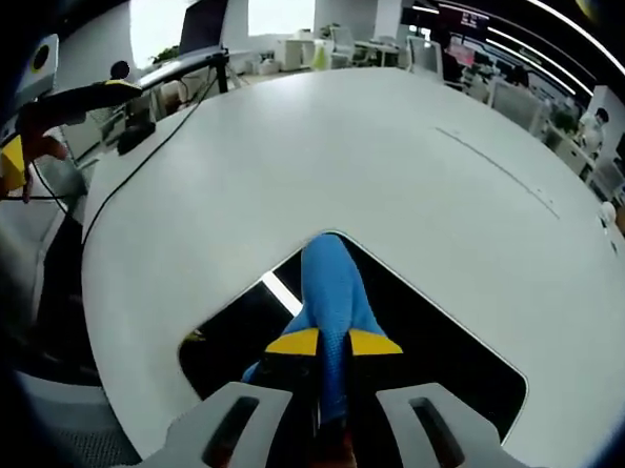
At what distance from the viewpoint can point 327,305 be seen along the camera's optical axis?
112mm

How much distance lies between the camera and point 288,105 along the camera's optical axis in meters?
0.36

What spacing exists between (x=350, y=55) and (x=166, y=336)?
11.796 feet

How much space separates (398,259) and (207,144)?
0.953ft

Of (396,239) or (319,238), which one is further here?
(396,239)

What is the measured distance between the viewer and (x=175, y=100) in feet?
7.96

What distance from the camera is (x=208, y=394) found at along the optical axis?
0.327 ft

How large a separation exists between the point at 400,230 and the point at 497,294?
0.11 metres

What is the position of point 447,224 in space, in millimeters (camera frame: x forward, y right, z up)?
(186, 130, 9)

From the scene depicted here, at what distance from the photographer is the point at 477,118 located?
420 millimetres

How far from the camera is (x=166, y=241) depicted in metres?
0.18

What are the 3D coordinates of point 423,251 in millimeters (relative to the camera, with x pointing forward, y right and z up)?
(169, 92, -15)

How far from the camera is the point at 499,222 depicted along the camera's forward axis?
0.19 m

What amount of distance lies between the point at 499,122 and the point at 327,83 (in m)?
0.56

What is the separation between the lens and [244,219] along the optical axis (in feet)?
0.62

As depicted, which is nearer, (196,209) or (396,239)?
(396,239)

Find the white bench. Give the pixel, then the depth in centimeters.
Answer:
(395,164), 24.3 centimeters
